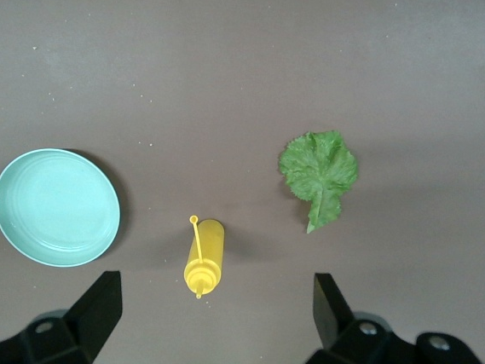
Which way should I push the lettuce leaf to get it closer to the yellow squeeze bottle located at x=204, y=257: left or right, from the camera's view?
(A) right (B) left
(B) left
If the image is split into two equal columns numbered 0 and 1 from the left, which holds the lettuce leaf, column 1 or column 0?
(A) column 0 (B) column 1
(B) column 1
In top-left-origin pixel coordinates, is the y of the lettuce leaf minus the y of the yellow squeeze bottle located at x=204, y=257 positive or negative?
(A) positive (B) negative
(B) negative
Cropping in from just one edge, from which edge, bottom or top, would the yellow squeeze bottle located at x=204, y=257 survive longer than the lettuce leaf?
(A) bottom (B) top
(B) top
